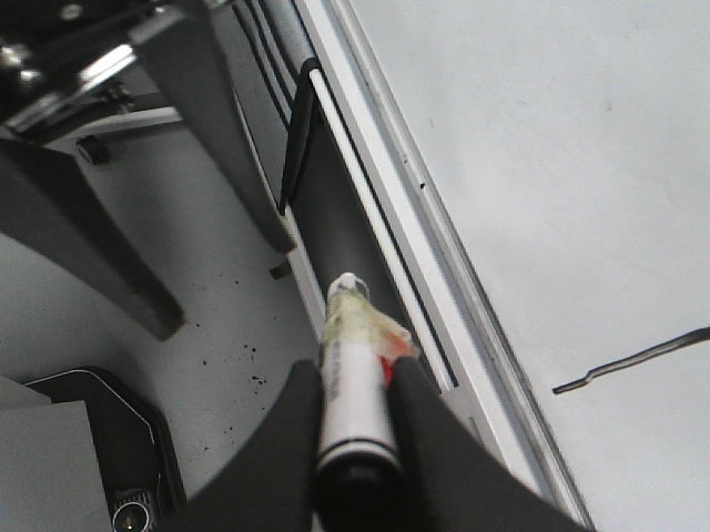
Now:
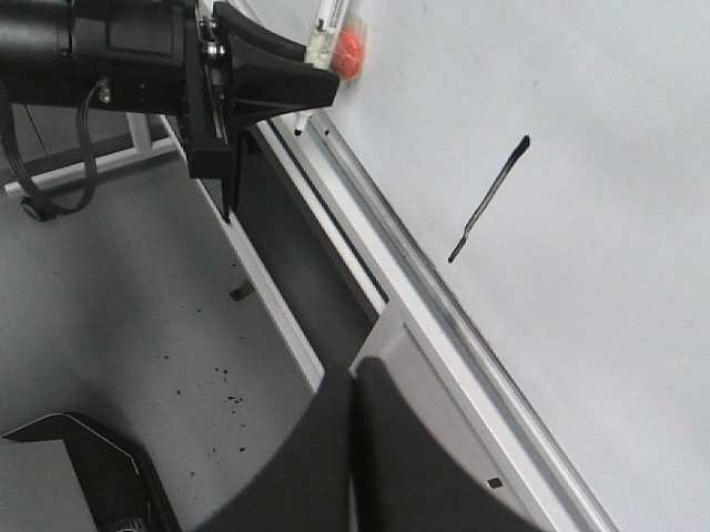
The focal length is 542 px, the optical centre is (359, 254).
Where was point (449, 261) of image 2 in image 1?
[554, 391]
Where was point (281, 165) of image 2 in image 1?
[355, 189]
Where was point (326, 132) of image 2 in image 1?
[422, 185]
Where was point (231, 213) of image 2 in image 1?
[287, 206]
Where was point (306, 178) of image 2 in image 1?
[382, 214]
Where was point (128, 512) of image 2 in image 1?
[138, 483]
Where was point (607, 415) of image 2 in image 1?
out of view
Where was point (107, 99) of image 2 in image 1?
moved
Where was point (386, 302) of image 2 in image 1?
[454, 385]
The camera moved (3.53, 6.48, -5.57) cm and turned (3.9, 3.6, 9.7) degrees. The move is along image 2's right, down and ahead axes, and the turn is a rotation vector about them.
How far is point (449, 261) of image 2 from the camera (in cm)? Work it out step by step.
Same point in image 1: (554, 391)
Lens distortion: small
Without the rotation = (554, 391) rotated by (-3.9, -3.6, -9.7) degrees = (543, 395)
Disparity in y = 395 - 261 = 134 px
Pixels from centre = 395 - 254 = 141 px
Depth = (focal length × move down - pixels from centre × move ahead) / disparity = (542 × 6.48 - 141 × (-5.57)) / 134 = (3512.16 - (-785.37)) / 134 = 4297.53 / 134 = 32.1 cm
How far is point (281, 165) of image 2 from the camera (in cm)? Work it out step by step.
Same point in image 1: (355, 189)
Lens distortion: small
Without the rotation = (355, 189) rotated by (-3.9, -3.6, -9.7) degrees = (313, 230)
Disparity in y = 230 - 165 = 65 px
Pixels from centre = 230 - 254 = -24 px
Depth = (focal length × move down - pixels from centre × move ahead) / disparity = (542 × 6.48 - (-24) × (-5.57)) / 65 = (3512.16 - 133.68) / 65 = 3378.48 / 65 = 52.0 cm
